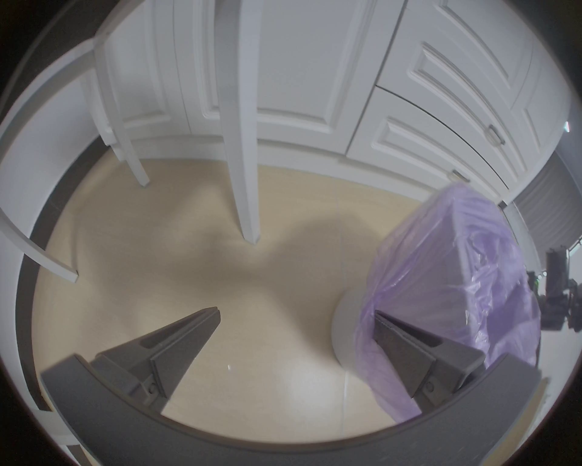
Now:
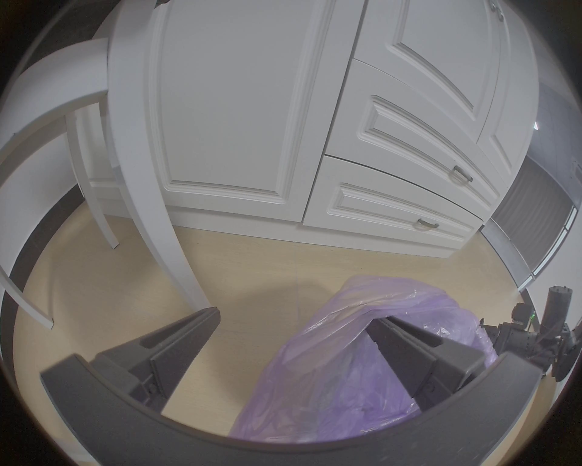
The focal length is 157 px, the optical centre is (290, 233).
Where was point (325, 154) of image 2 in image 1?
[376, 85]
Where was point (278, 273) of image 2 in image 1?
[321, 202]
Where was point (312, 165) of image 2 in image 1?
[363, 95]
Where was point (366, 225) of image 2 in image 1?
[406, 166]
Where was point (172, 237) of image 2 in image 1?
[252, 121]
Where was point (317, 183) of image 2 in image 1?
[366, 114]
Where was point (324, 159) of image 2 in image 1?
[375, 90]
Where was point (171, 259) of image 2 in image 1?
[245, 148]
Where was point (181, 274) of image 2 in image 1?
[248, 172]
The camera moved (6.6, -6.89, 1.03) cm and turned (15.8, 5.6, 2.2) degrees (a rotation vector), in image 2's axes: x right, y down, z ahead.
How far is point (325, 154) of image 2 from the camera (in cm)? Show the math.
Match in image 1: (376, 85)
Lens distortion: too large to triangulate
Estimated depth: about 28.9 cm
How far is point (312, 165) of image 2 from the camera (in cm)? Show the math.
Match in image 1: (363, 95)
Lens distortion: too large to triangulate
Estimated depth: about 30.6 cm
